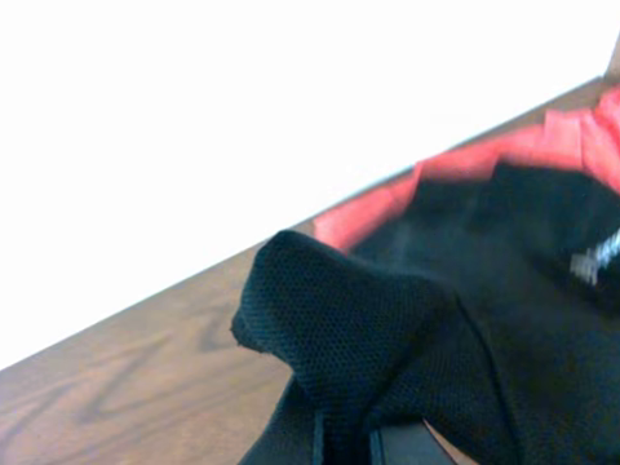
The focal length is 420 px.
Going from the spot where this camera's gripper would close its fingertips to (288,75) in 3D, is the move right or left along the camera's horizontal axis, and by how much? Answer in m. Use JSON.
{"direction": "left", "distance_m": 0.024}

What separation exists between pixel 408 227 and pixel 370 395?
0.368 meters

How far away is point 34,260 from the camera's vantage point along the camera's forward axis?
39.7 centimetres

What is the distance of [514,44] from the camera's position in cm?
40.0

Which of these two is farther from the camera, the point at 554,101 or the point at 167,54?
the point at 554,101

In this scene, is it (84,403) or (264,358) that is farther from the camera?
(84,403)

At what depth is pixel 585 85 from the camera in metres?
0.475

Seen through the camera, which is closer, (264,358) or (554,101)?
(264,358)

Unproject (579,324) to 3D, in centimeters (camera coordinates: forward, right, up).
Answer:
(30.2, 20.5, -7.0)

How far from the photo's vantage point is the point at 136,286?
0.475 metres

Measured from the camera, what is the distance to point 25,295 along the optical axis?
1.404ft

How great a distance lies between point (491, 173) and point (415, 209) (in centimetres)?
9.2

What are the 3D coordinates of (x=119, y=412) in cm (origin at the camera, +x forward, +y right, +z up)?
(43.8, -19.1, -18.2)

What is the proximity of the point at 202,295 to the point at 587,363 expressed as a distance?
1.232 ft

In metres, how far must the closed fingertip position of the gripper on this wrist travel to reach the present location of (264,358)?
0.343

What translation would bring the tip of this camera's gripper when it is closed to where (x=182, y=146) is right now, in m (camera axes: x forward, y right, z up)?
(0.265, -0.113, 0.106)

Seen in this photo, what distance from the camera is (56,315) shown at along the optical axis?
46.7 centimetres

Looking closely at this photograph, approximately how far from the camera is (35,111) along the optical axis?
301 mm

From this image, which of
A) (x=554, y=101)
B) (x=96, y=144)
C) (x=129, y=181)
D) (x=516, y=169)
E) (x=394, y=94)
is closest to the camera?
(x=96, y=144)

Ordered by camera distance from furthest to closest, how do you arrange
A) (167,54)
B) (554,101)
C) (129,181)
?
1. (554,101)
2. (129,181)
3. (167,54)

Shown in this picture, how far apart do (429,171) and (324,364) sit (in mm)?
422

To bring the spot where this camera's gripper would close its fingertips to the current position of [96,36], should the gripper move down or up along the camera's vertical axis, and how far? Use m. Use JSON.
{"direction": "up", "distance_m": 0.160}

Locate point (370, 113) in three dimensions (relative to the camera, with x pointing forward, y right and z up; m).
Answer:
(0.402, 0.059, 0.116)

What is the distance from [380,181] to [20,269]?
14.42 inches

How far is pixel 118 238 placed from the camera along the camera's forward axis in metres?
0.411

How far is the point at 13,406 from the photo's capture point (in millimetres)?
481

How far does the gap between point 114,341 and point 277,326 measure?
470 millimetres
